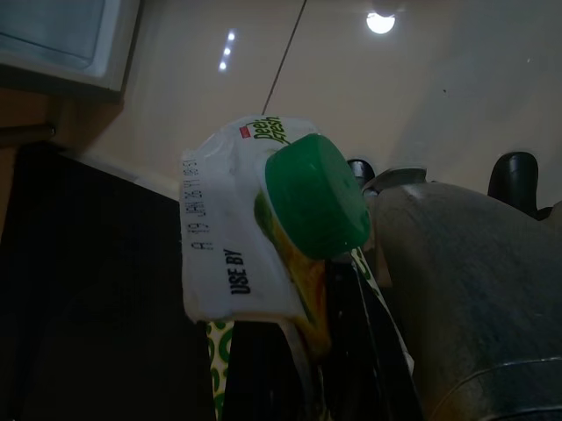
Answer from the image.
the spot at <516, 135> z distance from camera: 62 cm
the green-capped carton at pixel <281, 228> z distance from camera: 7 cm
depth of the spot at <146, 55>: 64 cm
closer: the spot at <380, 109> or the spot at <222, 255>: The spot at <222, 255>
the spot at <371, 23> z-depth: 59 cm
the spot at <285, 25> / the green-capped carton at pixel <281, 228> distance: 62 cm
